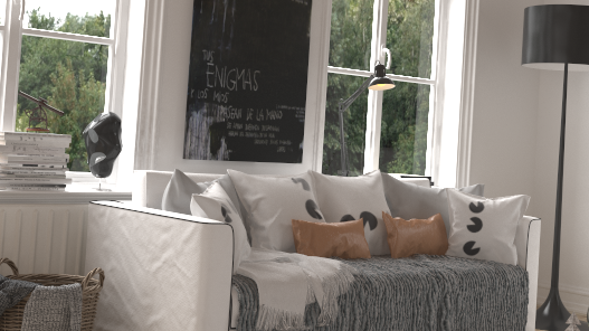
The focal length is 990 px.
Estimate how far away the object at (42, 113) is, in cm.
408.1
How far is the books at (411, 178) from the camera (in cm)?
554.9
